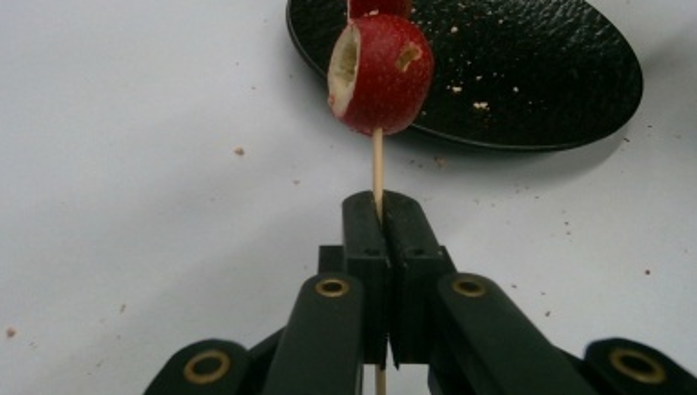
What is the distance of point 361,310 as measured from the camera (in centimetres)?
6.5

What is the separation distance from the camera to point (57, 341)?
12.8 centimetres

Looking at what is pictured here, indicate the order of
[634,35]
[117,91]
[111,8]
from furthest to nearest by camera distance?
1. [634,35]
2. [111,8]
3. [117,91]

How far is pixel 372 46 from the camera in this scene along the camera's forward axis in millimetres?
80

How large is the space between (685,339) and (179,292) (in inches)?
7.67

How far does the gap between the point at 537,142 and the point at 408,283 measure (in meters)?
0.136

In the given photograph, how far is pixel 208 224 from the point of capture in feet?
0.529

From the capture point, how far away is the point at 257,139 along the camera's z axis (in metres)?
0.193

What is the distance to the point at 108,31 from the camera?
232 millimetres

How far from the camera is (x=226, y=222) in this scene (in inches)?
6.42

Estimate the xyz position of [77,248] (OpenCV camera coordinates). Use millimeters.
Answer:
(-105, 20, 148)

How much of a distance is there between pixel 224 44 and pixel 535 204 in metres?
0.195

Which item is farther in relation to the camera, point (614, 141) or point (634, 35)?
point (634, 35)

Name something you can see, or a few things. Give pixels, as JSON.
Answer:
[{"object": "thin wooden skewer", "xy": [375, 170]}]

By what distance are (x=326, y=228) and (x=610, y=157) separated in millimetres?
162

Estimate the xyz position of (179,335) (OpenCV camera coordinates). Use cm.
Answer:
(-5.9, 4.8, 13.4)

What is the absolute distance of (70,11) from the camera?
23.9 cm

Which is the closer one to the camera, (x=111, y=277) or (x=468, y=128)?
(x=111, y=277)
